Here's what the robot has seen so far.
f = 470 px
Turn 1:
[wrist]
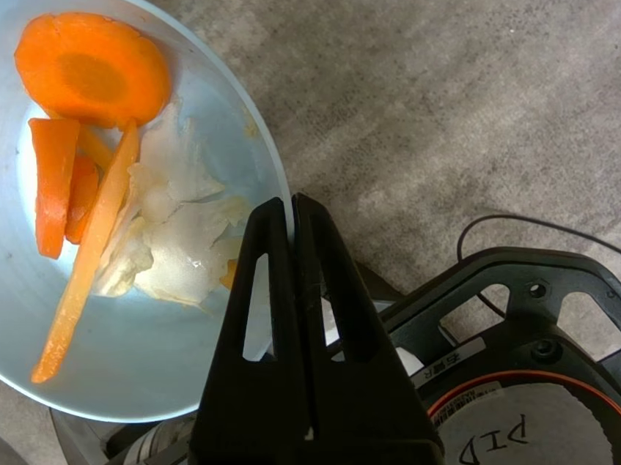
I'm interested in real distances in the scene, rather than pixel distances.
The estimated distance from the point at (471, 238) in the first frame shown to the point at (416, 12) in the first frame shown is 342 mm.
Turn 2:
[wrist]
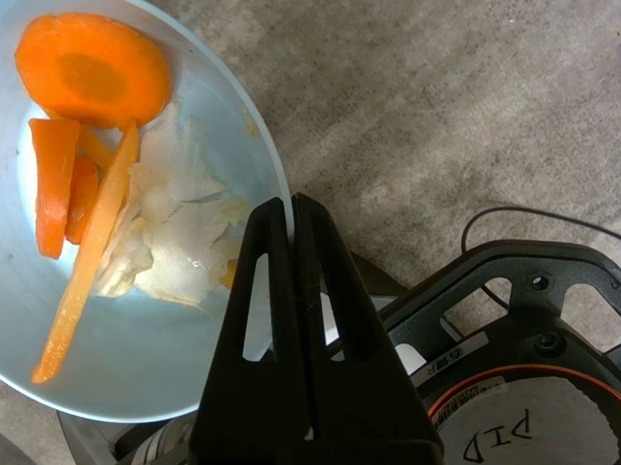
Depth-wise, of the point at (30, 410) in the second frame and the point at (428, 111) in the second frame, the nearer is the point at (428, 111) in the second frame.
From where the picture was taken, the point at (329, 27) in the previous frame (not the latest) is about 646 mm away.
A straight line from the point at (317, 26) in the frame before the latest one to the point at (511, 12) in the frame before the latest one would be 250 mm long.
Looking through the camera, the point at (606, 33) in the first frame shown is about 664 mm away.
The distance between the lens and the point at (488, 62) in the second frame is 669 mm.
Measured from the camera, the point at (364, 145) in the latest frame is 705 mm away.
